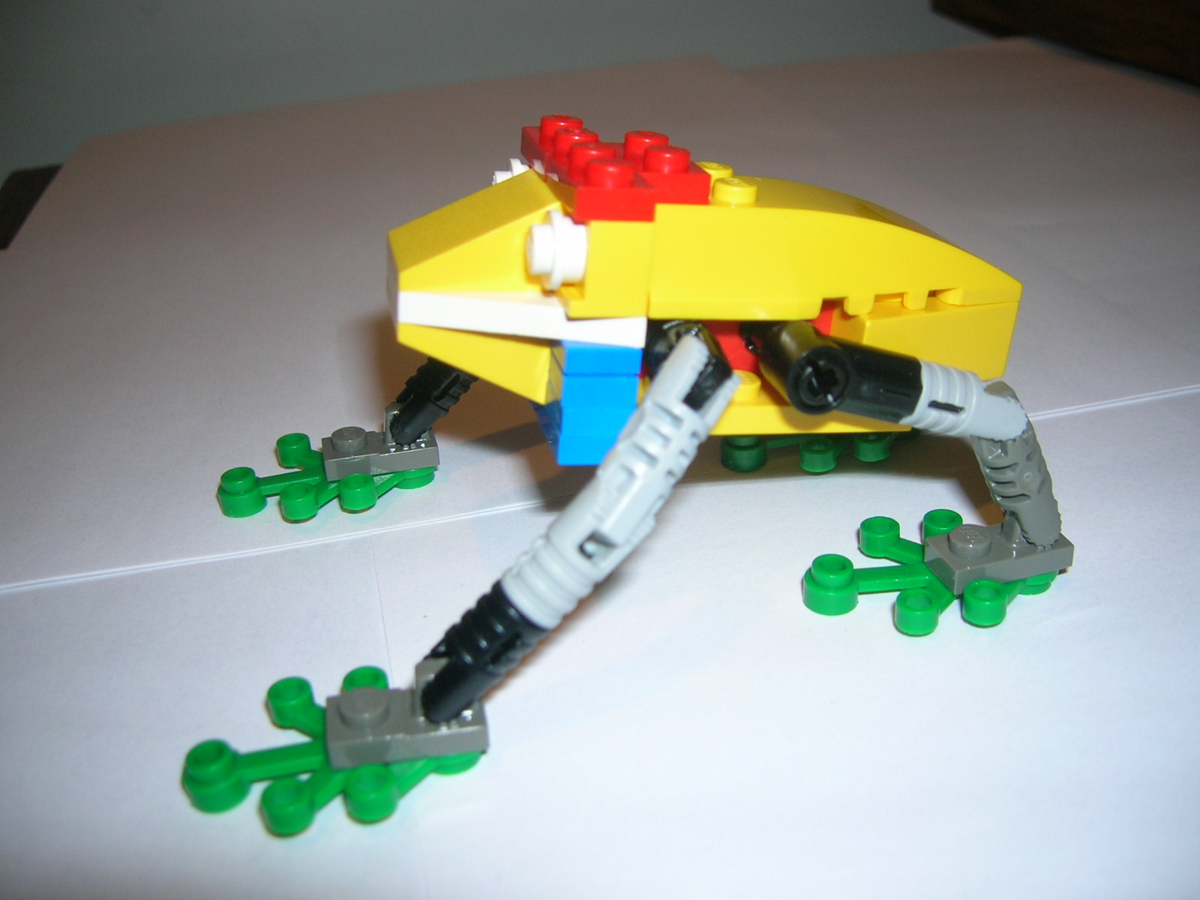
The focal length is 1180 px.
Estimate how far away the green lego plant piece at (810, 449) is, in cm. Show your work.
Endpoints: (721, 440), (915, 434)
Real size ~ 2.9 cm
Apparent size = sqrt((915 - 721)**2 + (440 - 434)**2) = 194 px
Depth = focal length * real size / apparent size = 1180 * 2.9 / 194 = 17.6 cm
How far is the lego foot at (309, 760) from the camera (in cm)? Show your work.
Endpoints: (188, 796), (482, 750)
Real size ~ 3.1 cm
Apparent size = sqrt((482 - 188)**2 + (796 - 750)**2) = 298 px
Depth = focal length * real size / apparent size = 1180 * 3.1 / 298 = 12.3 cm
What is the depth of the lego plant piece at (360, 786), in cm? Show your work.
Endpoints: (188, 798), (481, 751)
Real size ~ 3.1 cm
Apparent size = sqrt((481 - 188)**2 + (798 - 751)**2) = 297 px
Depth = focal length * real size / apparent size = 1180 * 3.1 / 297 = 12.3 cm
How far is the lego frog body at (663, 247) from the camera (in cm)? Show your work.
Endpoints: (451, 203), (991, 379)
Real size ~ 6.6 cm
Apparent size = sqrt((991 - 451)**2 + (379 - 203)**2) = 568 px
Depth = focal length * real size / apparent size = 1180 * 6.6 / 568 = 13.7 cm
